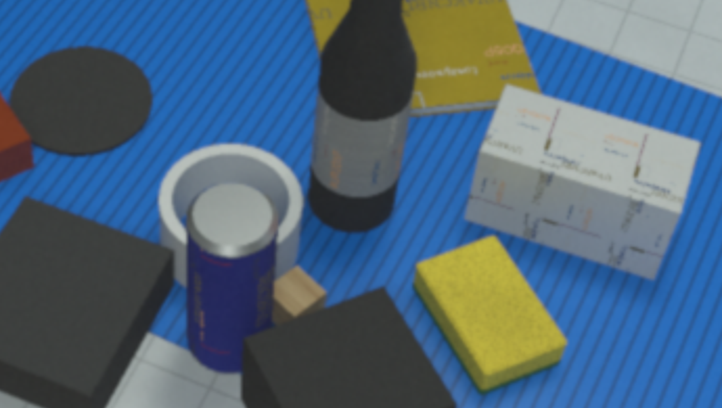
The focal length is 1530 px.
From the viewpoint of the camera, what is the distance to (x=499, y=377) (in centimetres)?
95.5

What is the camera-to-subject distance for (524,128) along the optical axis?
100.5 cm

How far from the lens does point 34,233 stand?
0.962 meters

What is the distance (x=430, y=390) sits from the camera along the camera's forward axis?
0.883 meters

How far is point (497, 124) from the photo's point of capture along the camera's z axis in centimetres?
100.5

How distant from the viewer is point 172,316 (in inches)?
38.60

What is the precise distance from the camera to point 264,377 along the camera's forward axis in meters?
0.879

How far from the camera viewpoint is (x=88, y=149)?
105.4 centimetres

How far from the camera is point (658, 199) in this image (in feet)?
3.208
